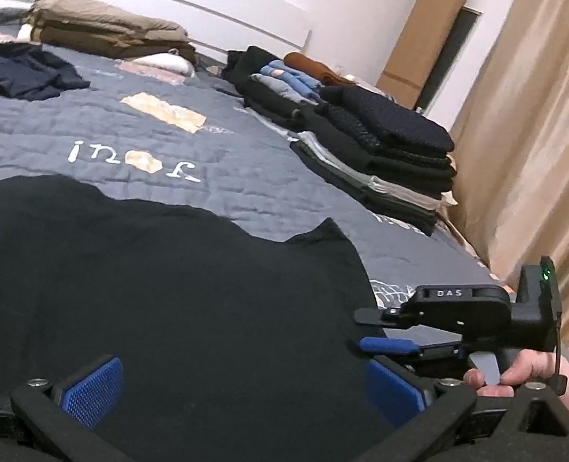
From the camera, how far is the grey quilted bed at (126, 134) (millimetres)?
about 626 millimetres
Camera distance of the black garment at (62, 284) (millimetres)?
about 248 millimetres
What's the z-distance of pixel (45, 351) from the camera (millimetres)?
about 198 millimetres
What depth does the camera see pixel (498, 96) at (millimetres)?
about 1568 millimetres
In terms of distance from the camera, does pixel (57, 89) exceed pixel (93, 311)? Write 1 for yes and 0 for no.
1
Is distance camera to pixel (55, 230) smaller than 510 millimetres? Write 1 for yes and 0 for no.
1
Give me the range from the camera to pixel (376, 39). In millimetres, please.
about 2081 millimetres
